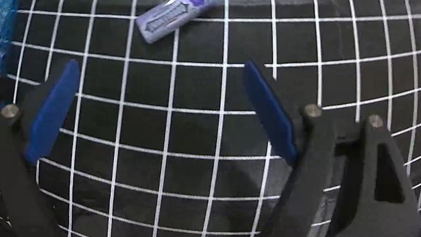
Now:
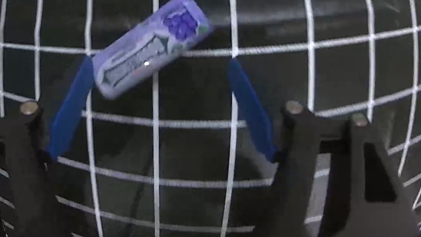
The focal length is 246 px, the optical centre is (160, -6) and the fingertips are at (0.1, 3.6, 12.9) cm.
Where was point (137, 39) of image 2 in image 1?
[169, 5]
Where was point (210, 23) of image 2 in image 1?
out of view
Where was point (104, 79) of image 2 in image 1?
[146, 27]
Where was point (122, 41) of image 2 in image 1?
[158, 7]
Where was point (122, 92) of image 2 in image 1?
[156, 38]
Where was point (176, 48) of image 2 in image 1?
[192, 10]
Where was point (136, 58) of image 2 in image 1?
[168, 15]
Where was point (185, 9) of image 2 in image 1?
out of view
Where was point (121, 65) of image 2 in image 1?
[158, 19]
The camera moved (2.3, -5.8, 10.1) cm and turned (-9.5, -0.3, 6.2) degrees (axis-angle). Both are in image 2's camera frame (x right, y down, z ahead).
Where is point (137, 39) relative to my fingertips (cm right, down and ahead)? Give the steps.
Match in image 1: (169, 5)
Lens distortion: small
Without the rotation = (169, 5) rotated by (9.5, 0.3, -6.2) degrees = (169, -37)
Disparity in y = -37 - 39 = -76 px
Pixels from centre = -37 - (-6) = -31 px
Depth = (focal length × move down - pixels from centre × move ahead) / disparity = (246 × (-5.8) - (-31) × 10.1) / (-76) = (-1426.8 - (-313.1)) / (-76) = -1113.7 / (-76) = 14.7 cm
Right of the camera = (x - centre x) × depth / focal length = (137 - 160) × 14.7 / 246 = -1.4 cm
Down from the camera = (y - centre y) × depth / focal length = (39 - (-6)) × 14.7 / 246 = 2.7 cm
Offset = (right, down, depth) - fingertips = (-1.4, 2.7, 14.7) - (0.1, 3.6, 12.9) = (-1.5, -0.9, 1.8) cm
If I closed now, would that point be between the fingertips? no
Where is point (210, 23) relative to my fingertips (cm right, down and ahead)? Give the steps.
Match in image 1: out of view, so can't triangulate
Depth by eye ≈ 13.8 cm
Right of the camera = (x - centre x) × depth / focal length = (210 - 160) × 13.8 / 246 = 2.8 cm
Down from the camera = (y - centre y) × depth / focal length = (23 - (-6)) × 13.8 / 246 = 1.6 cm
Offset = (right, down, depth) - fingertips = (2.8, 1.6, 13.8) - (0.1, 3.6, 12.9) = (2.7, -2.0, 0.9) cm
If I closed now, would that point be between the fingertips? maybe
